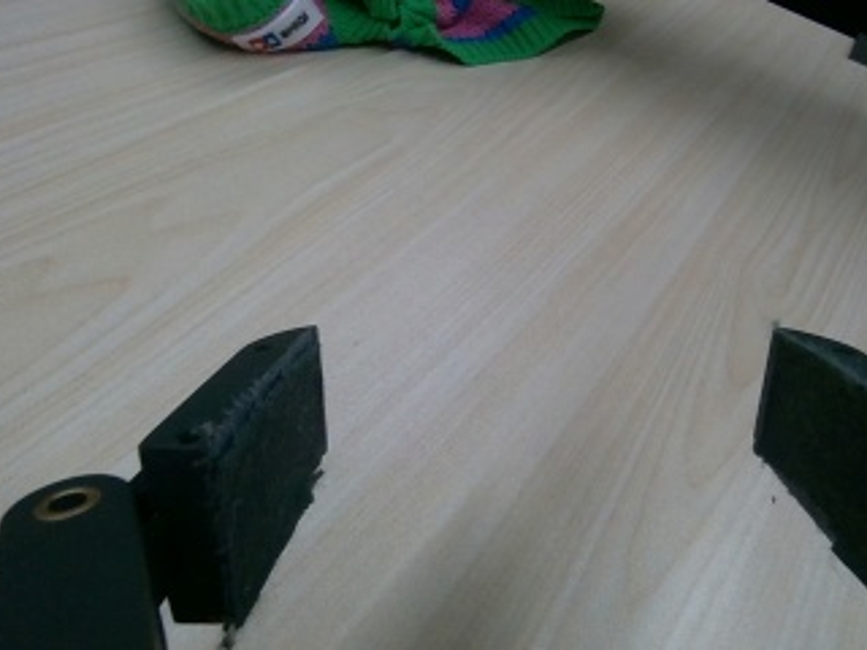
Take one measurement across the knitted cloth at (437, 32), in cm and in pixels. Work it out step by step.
True size ≈ 18.5 cm
Edge pixels: (207, 32), (575, 32)
Size in the image = 575 − 207 = 368 px
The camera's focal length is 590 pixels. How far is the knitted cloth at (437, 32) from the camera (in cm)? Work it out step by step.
Distance = focal length × true size / size in the image = 590 × 18.5 / 368 = 29.7 cm
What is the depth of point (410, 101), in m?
0.260
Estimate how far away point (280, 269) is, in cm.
18.9
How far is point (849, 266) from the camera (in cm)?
24.5
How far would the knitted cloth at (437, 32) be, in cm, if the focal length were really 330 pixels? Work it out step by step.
Distance = focal length × true size / size in the image = 330 × 18.5 / 368 = 16.6 cm
